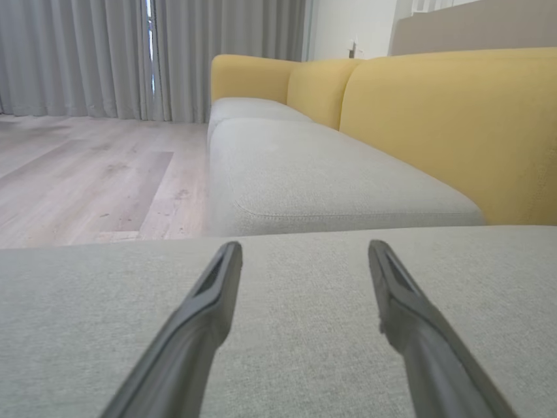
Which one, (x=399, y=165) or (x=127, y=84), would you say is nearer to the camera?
(x=399, y=165)

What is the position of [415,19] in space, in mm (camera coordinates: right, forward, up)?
(653, 1497, 907)

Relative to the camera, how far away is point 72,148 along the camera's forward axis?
2.128 metres

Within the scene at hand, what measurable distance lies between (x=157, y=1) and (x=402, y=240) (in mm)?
3538

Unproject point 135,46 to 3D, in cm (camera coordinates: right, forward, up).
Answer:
(-134.6, 315.1, 154.0)

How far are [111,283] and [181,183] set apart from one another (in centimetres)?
143.7

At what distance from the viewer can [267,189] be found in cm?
59.6

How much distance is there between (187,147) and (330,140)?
5.260 feet

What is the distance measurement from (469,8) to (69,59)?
132.22 inches

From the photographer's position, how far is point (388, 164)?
2.653 ft

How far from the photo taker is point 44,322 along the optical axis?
0.217m

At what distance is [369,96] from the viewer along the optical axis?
4.212ft

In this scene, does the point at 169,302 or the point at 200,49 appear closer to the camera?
the point at 169,302

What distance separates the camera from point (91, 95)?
10.658 feet

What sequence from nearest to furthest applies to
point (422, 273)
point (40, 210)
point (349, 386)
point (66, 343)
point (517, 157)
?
point (349, 386) < point (66, 343) < point (422, 273) < point (517, 157) < point (40, 210)

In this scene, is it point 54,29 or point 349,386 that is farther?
point 54,29

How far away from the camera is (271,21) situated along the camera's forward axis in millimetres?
3261

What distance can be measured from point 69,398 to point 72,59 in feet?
12.359

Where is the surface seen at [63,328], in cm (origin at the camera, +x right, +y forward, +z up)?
(-14.3, 21.4, -7.9)

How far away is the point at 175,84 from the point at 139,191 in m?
2.194

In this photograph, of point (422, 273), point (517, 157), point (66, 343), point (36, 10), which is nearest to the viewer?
point (66, 343)

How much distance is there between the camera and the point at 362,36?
2011 mm

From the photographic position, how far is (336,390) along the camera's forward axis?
0.174m
